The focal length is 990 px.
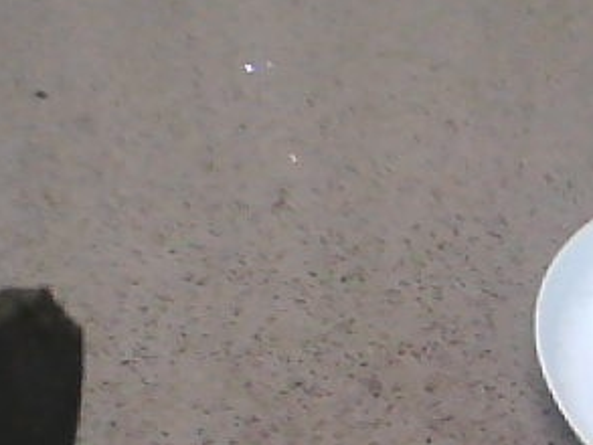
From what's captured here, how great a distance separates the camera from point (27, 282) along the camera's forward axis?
0.439 m

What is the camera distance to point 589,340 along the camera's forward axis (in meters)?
0.362

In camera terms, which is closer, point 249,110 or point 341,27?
point 249,110

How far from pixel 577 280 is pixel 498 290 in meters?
0.034

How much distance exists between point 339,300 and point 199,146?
0.480ft

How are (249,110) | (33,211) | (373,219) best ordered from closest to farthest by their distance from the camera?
(373,219) < (33,211) < (249,110)

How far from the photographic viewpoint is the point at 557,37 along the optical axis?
0.566m

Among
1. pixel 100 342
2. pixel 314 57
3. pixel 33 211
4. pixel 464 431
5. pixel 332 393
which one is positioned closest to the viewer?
pixel 464 431

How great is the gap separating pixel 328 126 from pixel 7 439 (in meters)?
0.429

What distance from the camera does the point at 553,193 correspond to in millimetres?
443

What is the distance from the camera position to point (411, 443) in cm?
33.9

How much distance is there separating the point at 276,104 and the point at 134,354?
0.191 meters

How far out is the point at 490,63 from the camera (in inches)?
21.58

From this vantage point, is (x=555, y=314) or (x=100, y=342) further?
(x=100, y=342)

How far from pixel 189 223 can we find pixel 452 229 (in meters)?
0.119

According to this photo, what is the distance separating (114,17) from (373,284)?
33.2 centimetres

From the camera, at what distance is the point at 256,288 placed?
16.35 inches

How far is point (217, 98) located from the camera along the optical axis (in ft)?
1.812

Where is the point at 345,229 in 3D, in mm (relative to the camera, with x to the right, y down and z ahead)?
(21, 3, 440)

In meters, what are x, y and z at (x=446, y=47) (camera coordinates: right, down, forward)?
(0.087, -0.102, 0.571)

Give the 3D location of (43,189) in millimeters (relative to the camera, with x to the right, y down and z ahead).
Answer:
(-119, -17, 499)

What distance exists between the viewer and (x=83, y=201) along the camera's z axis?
1.589 feet

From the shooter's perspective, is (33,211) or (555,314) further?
(33,211)
